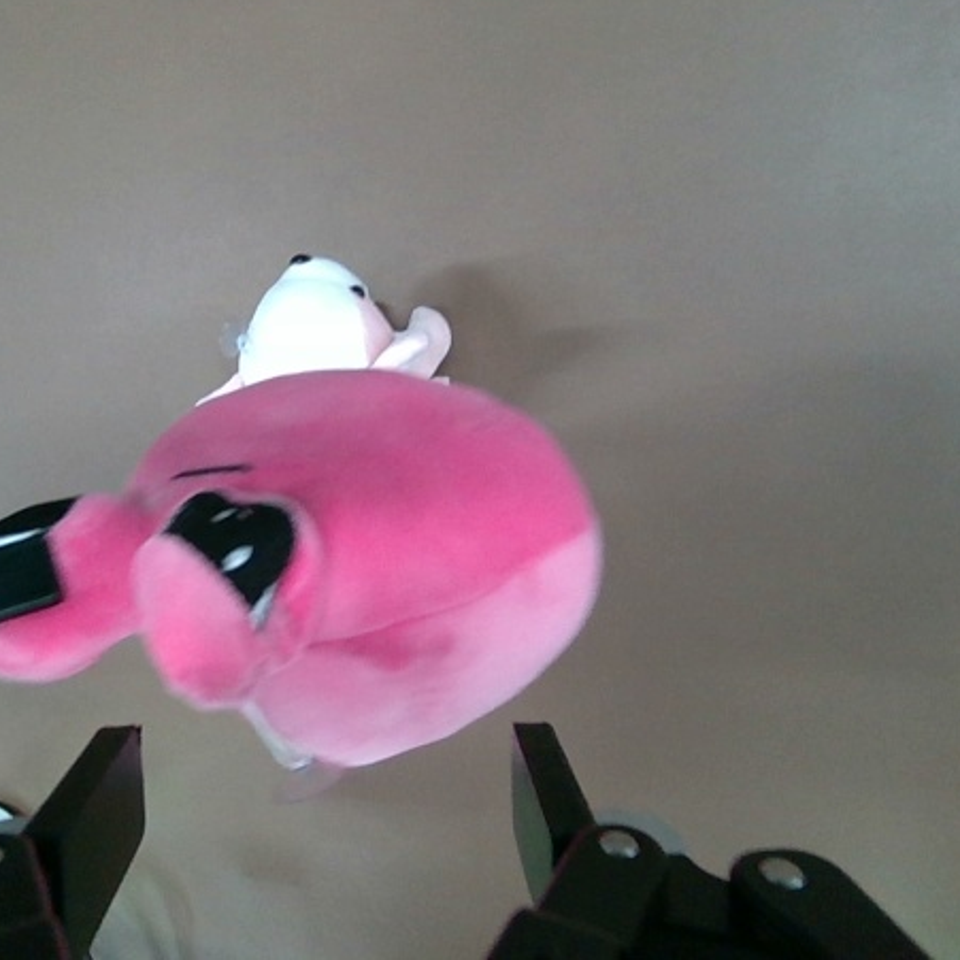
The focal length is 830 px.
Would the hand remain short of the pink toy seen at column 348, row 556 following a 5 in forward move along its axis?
no
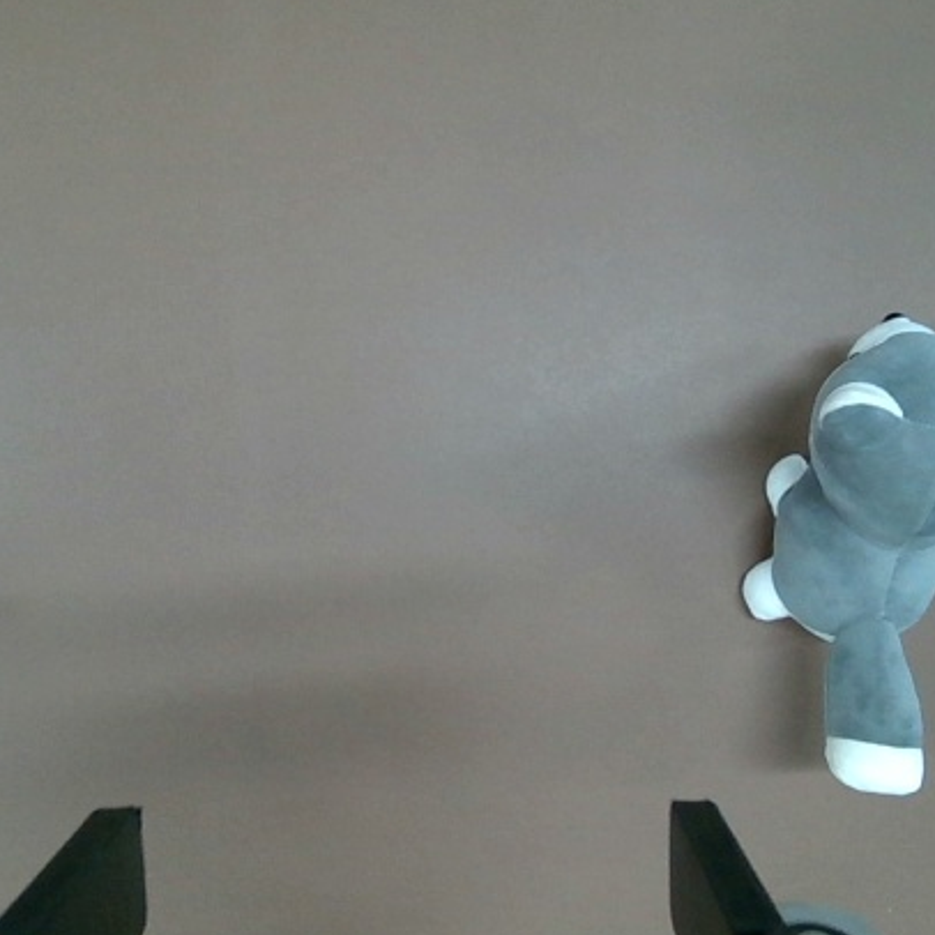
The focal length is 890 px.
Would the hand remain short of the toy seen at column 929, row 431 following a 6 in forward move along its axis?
yes
